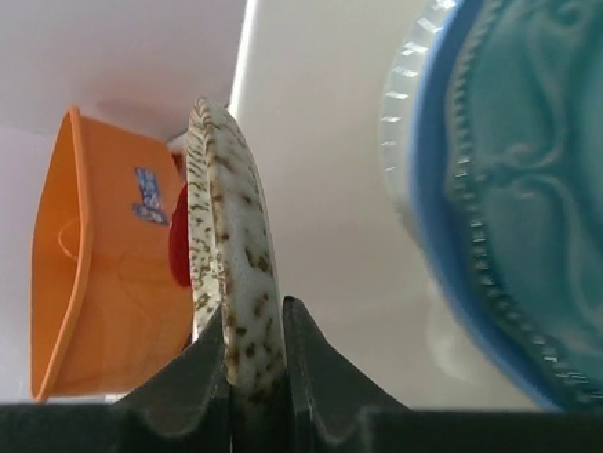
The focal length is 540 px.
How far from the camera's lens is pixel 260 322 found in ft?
0.31

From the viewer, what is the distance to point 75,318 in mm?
543

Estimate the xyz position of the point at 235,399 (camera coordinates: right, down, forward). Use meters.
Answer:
(-0.010, 0.025, 0.078)

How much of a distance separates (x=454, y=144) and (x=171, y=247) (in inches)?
13.77

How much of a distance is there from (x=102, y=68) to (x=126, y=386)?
0.39 meters

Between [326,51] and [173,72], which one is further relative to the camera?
[173,72]

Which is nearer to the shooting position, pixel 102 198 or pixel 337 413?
pixel 337 413

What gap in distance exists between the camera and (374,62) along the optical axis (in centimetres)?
30.3

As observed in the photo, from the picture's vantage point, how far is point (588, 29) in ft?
0.56

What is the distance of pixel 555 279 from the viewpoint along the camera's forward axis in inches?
6.35

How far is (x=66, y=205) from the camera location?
0.86 metres

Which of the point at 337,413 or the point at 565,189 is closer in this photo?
the point at 337,413

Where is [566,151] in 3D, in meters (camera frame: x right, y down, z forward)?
(0.081, -0.023, 0.170)

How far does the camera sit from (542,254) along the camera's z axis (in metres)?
0.17

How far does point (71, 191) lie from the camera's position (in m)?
0.85

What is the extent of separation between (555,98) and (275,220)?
150 millimetres

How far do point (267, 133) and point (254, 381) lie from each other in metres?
0.20

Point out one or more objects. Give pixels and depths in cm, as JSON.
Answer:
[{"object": "speckled plate", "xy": [236, 220], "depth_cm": 10.0}]
